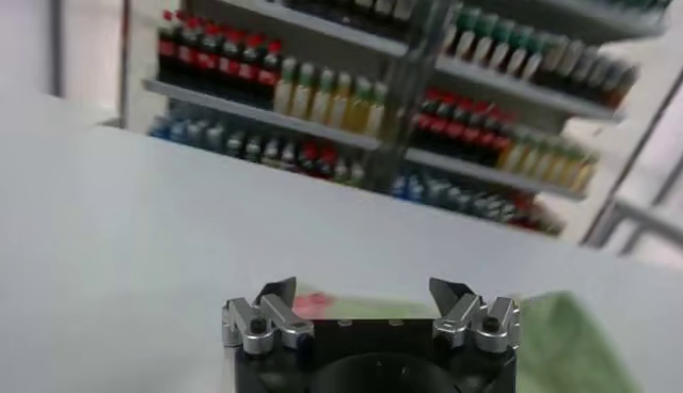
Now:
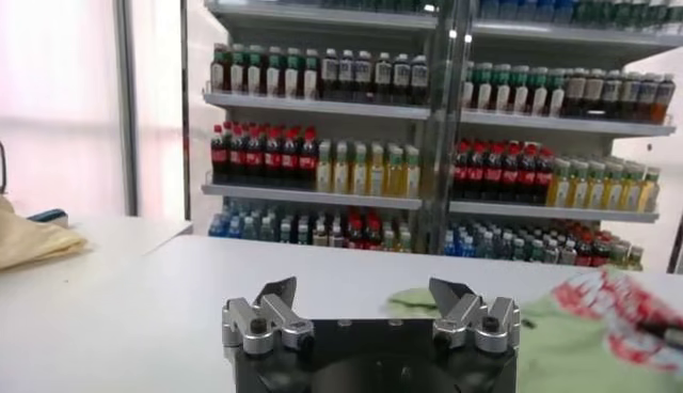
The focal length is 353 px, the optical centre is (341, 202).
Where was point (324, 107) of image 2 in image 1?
[295, 17]
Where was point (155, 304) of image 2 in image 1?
[54, 198]
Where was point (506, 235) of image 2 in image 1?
[453, 190]
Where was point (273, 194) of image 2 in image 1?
[224, 106]
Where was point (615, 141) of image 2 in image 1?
[569, 120]
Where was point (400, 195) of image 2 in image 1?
[359, 133]
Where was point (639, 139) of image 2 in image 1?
[591, 122]
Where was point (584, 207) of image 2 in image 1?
[528, 177]
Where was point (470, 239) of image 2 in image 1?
[418, 189]
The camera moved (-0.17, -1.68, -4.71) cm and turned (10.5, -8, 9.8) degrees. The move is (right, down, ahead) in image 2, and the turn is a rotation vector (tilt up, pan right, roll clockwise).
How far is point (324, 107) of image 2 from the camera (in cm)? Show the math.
Same point in image 1: (295, 17)
Lens distortion: small
Corrected for the turn = (295, 17) rotated by (-10.5, 8, -9.8) degrees = (323, 100)
Disparity in y = 100 − 107 = -7 px, too small to triangulate
Estimated depth ≈ 139.0 cm
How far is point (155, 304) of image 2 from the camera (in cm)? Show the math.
Same point in image 1: (54, 198)
Lens distortion: small
Corrected for the turn = (54, 198) rotated by (-10.5, 8, -9.8) degrees = (130, 302)
Disparity in x = 130 − 155 = -25 px
Pixels from centre = 130 − 341 = -211 px
Depth = (focal length × move right − pixels from centre × move ahead) / disparity = (353 × (-0.17) − (-211) × (-4.71)) / (-25) = (-60.01 − 993.81) / (-25) = -1053.82 / (-25) = 42.2 cm
